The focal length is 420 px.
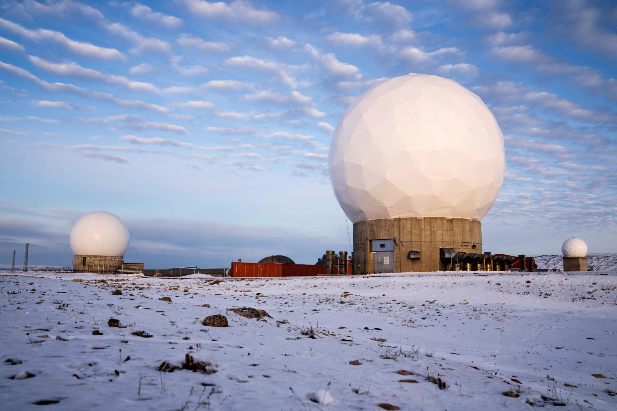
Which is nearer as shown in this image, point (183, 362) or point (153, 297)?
point (183, 362)

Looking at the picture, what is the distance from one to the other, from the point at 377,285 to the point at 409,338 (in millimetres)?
13172

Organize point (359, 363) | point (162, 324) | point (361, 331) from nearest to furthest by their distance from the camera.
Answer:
point (359, 363), point (162, 324), point (361, 331)

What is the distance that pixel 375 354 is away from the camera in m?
6.22

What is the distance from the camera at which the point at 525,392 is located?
466cm

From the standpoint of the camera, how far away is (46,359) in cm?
414

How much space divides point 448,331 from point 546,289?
33.4ft

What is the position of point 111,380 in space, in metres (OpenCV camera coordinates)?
(-1.76, 1.56, 3.75)

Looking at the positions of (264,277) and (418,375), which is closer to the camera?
(418,375)

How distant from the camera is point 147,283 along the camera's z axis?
30625 millimetres

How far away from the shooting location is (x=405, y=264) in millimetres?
33031

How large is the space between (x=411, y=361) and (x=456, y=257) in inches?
1107

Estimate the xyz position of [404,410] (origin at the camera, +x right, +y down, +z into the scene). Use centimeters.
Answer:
(87, 186, 381)

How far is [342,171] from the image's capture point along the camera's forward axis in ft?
113

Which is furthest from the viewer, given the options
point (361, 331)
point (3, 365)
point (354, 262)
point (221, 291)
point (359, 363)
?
point (354, 262)

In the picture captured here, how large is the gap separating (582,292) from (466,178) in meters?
16.2

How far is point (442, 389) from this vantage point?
4.57 meters

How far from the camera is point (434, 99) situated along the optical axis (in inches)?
1291

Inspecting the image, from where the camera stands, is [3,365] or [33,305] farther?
[33,305]

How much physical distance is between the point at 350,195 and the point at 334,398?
102 ft

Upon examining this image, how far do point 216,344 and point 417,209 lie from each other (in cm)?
2854

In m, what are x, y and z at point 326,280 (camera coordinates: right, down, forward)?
(1.12, 4.66, 26.23)

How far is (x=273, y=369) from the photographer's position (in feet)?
15.7
